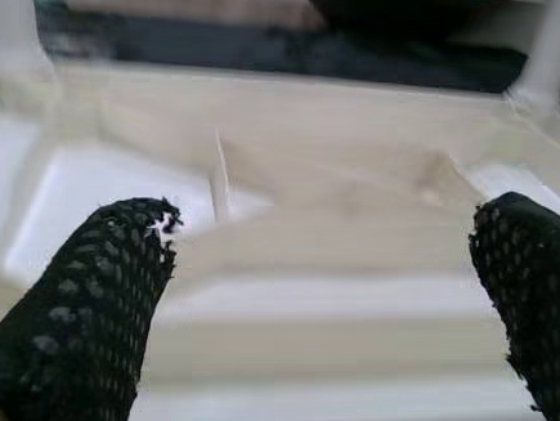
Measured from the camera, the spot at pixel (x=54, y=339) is 6.2 cm away.
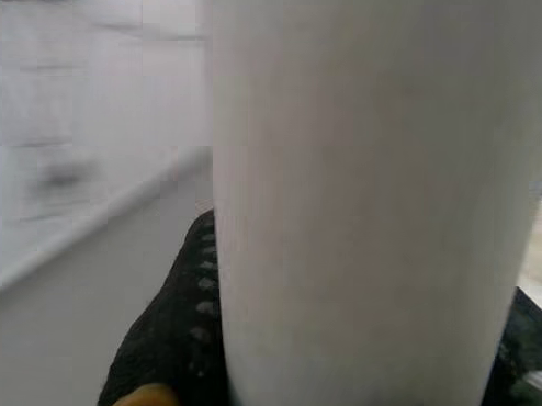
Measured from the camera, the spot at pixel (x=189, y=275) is 6.6 cm away.
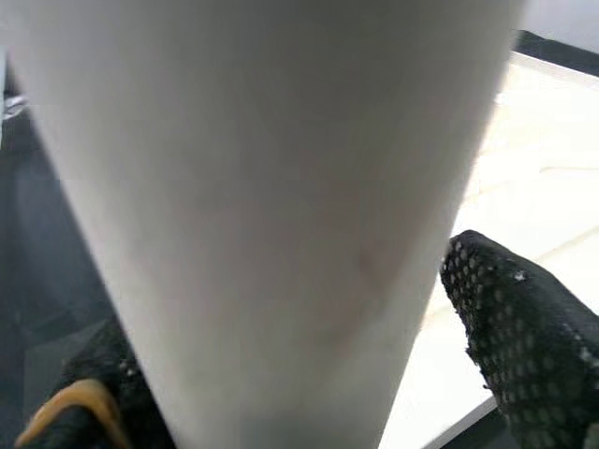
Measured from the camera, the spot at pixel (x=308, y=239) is 5.4 cm away.
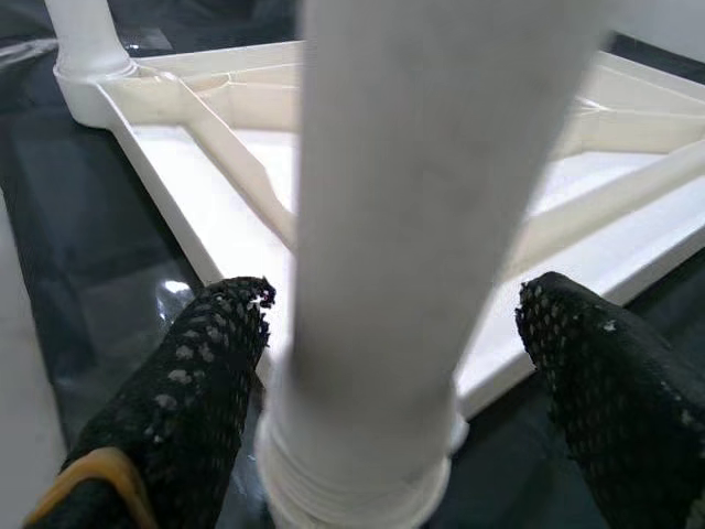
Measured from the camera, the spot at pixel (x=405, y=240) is 6.6 cm away.
